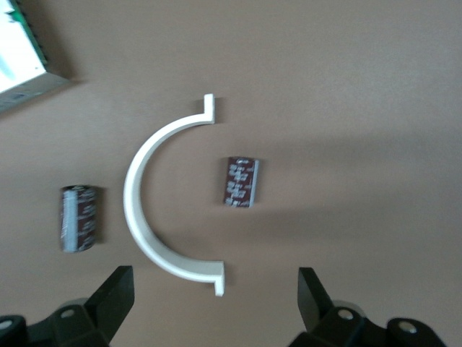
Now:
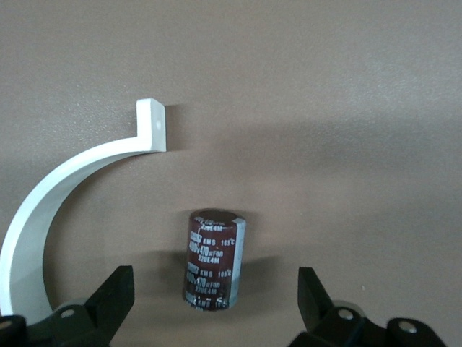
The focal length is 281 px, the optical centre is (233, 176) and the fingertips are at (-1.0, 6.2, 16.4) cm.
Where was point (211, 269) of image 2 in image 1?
[241, 183]
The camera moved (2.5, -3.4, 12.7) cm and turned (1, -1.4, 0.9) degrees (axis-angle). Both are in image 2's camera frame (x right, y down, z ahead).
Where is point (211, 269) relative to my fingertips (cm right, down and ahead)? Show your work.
Match in image 1: (241, 183)
Lens distortion: small
With the camera's turn undone = (241, 183) rotated by (-1, 1.4, -0.9) degrees = (248, 188)
Shift in y = 188 − 269 = -81 px
Pixels from centre = 188 − 176 = 12 px
Depth = (focal length × move down − pixels from centre × move ahead) / shift = (281 × (-3.4) − 12 × 12.7) / (-81) = (-955.4 − 152.4) / (-81) = -1107.8 / (-81) = 13.7 cm
Right of the camera = (x − centre x) × depth / focal length = (211 − 233) × 13.7 / 281 = -1.1 cm
Down from the camera = (y − centre y) × depth / focal length = (269 − 176) × 13.7 / 281 = 4.5 cm
Offset = (right, down, depth) − fingertips = (-1.1, 4.5, 13.7) − (-1.0, 6.2, 16.4) = (-0.1, -1.7, -2.7) cm
Would the fingertips close on that exact spot? no
